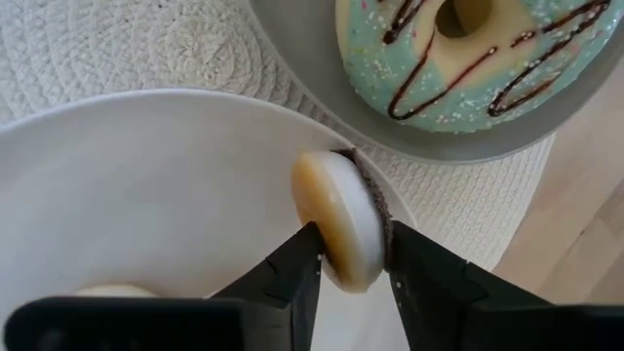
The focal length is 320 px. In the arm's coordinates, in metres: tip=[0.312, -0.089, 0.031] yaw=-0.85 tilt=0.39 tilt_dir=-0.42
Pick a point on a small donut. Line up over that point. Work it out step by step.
Small donut: pixel (340, 219)
Going straight down, the gripper lands at: (343, 233)
Error right in the image ~ -0.009 m
Error up in the image ~ 0.011 m
Image right, in the arm's axes = (cos(yaw), sin(yaw)) = (cos(-0.85), sin(-0.85)) = (0.660, -0.751)
Image up, in the arm's axes = (-sin(yaw), cos(yaw)) = (0.751, 0.660)
Move = error right * image right + error up * image up = -0.009 * (0.660, -0.751) + 0.011 * (0.751, 0.660) = (0.002, 0.014) m
New position = tip + move = (0.312, -0.089) + (0.002, 0.014) = (0.314, -0.075) m
Length of the move = sqrt(0.002**2 + 0.014**2) = 0.014 m
Already lined up (within 0.02 m)? 0.014 < 0.02, so yes
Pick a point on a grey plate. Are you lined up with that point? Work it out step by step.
Grey plate: pixel (322, 88)
Going straight down, the gripper lands at: (343, 233)
Error right in the image ~ 0.000 m
Error up in the image ~ 0.050 m
Image right, in the arm's axes = (cos(yaw), sin(yaw)) = (cos(-0.85), sin(-0.85)) = (0.660, -0.751)
Image up, in the arm's axes = (-sin(yaw), cos(yaw)) = (0.751, 0.660)
Move = error right * image right + error up * image up = 0.000 * (0.660, -0.751) + 0.050 * (0.751, 0.660) = (0.038, 0.033) m
New position = tip + move = (0.312, -0.089) + (0.038, 0.033) = (0.350, -0.056) m
Length of the move = sqrt(0.038**2 + 0.033**2) = 0.050 m
Lined up (within 0.02 m)? 0.050 >= 0.02, so no
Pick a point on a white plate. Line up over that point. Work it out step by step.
White plate: pixel (146, 185)
Going straight down, the gripper lands at: (343, 233)
Error right in the image ~ -0.063 m
Error up in the image ~ 0.016 m
Image right, in the arm's axes = (cos(yaw), sin(yaw)) = (cos(-0.85), sin(-0.85)) = (0.660, -0.751)
Image up, in the arm's axes = (-sin(yaw), cos(yaw)) = (0.751, 0.660)
Move = error right * image right + error up * image up = -0.063 * (0.660, -0.751) + 0.016 * (0.751, 0.660) = (-0.030, 0.058) m
New position = tip + move = (0.312, -0.089) + (-0.030, 0.058) = (0.282, -0.031) m
Length of the move = sqrt((-0.030)**2 + 0.058**2) = 0.065 m
Already lined up (within 0.02 m)? 0.065 >= 0.02, so no
